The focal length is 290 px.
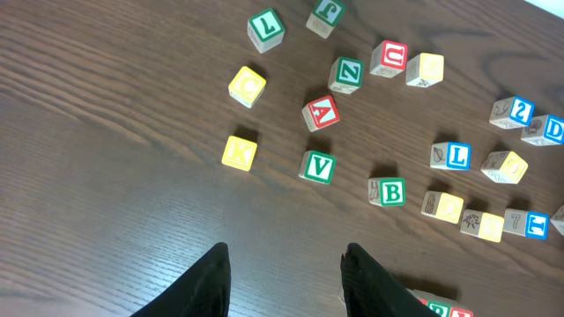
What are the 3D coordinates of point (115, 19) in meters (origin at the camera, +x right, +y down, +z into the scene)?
(-0.186, -0.153, 0.311)

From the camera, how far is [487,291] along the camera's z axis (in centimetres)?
36.4

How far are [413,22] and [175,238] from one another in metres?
0.389

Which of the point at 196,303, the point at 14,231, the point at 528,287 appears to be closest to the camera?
the point at 196,303

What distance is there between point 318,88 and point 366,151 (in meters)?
0.095

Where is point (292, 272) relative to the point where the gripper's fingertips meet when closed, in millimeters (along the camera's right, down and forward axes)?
(10, 97, 234)

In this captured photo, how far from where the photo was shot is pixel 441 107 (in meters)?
0.363

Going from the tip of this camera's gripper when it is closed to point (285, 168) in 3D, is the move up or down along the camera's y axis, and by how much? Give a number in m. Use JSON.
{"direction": "up", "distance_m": 0.023}

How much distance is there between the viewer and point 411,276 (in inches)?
13.76

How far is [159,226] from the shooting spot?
310 millimetres

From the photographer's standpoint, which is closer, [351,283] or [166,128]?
[351,283]

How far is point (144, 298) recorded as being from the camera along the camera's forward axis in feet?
1.002

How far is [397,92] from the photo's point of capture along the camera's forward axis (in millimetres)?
355

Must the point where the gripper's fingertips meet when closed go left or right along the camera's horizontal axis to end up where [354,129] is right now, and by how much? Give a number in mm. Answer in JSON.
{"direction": "right", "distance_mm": 86}

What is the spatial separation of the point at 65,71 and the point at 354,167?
0.337 m

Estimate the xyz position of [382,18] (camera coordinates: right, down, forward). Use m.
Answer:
(0.122, -0.175, 0.356)

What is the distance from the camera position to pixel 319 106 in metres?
0.309

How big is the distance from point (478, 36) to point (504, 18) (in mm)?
49

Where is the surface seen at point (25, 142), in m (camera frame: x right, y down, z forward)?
(-0.269, -0.017, 0.294)

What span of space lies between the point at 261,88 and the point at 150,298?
10.02 inches

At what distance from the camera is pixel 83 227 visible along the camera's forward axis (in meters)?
0.299

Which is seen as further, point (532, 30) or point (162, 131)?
point (532, 30)

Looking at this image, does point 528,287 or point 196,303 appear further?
point 528,287

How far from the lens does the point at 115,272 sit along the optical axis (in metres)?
0.302

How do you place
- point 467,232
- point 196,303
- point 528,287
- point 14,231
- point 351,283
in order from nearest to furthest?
1. point 196,303
2. point 351,283
3. point 14,231
4. point 467,232
5. point 528,287

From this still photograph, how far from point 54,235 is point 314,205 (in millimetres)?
279

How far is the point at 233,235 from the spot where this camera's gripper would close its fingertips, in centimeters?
23.8
